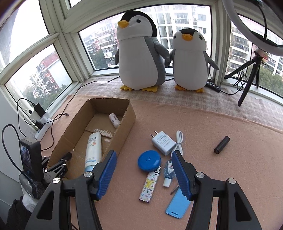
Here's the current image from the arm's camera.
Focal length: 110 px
The distance between the lens and the black cylinder at (221, 144) is 20.7 centimeters.
In this image, the depth of the spot at (126, 118) is roughly 26.5 centimeters.
The box at (128, 122) is at a depth of 28.2 centimeters.
